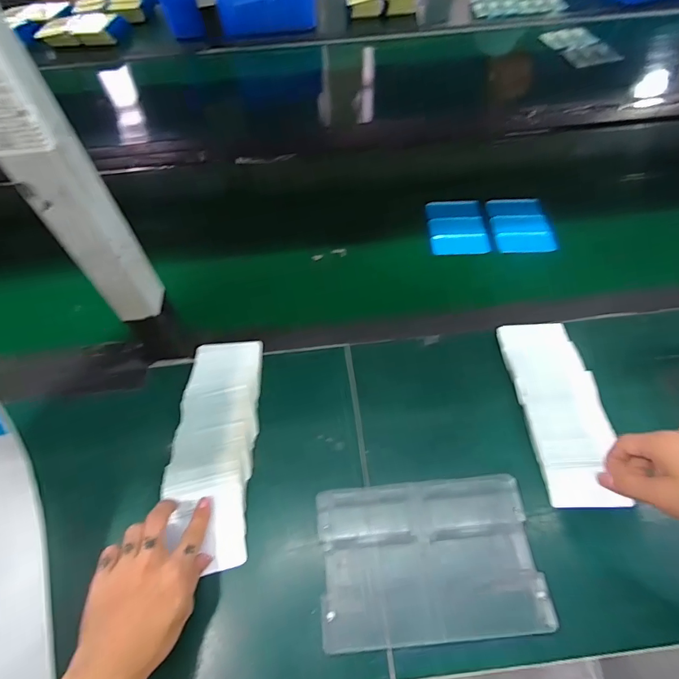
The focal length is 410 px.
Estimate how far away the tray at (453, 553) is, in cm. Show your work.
Endpoints: (321, 601), (545, 579)
Physical size ≈ 21.7 cm
Size in the image = sqrt((545 - 321)^2 + (601 - 579)^2) = 225 px
Depth = focal length * physical size / size in the image = 410 * 21.7 / 225 = 39.5 cm
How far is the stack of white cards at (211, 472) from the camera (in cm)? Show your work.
Endpoints: (223, 343), (202, 575)
Physical size ≈ 26.4 cm
Size in the image = sqrt((223 - 202)^2 + (575 - 343)^2) = 233 px
Depth = focal length * physical size / size in the image = 410 * 26.4 / 233 = 46.5 cm
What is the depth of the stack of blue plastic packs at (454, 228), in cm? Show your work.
Endpoints: (427, 229), (486, 229)
Physical size ≈ 9.3 cm
Size in the image = 486 - 427 = 59 px
Depth = focal length * physical size / size in the image = 410 * 9.3 / 59 = 64.6 cm
